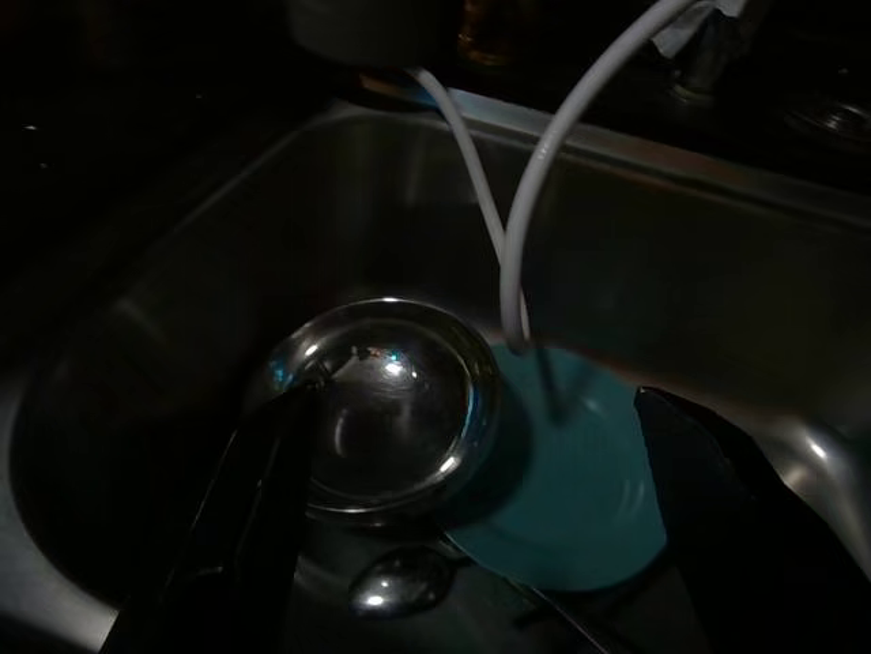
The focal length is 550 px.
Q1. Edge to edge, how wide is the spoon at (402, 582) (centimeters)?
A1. 4.3 centimeters

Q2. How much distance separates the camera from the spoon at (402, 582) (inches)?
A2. 14.7 inches

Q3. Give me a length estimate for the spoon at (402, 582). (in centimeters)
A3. 7.4 centimeters

